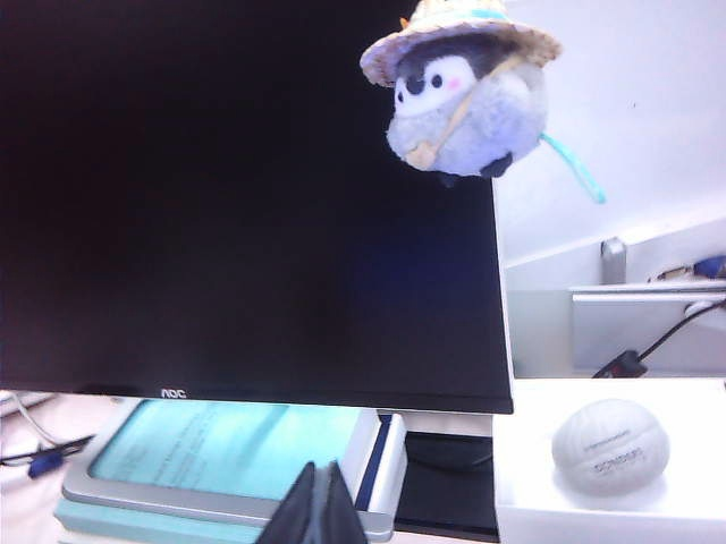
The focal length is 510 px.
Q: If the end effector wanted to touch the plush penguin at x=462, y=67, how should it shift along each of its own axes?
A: 0.038 m right, then 0.048 m up, then 0.125 m forward
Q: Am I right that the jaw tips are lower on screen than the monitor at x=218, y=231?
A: yes
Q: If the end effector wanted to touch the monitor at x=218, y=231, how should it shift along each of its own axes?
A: 0.088 m left, then 0.063 m down, then 0.217 m forward
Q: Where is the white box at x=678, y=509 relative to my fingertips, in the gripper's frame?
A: 0.200 m right, then 0.216 m down, then 0.140 m forward
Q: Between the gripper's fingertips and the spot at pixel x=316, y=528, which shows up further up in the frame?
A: the gripper's fingertips
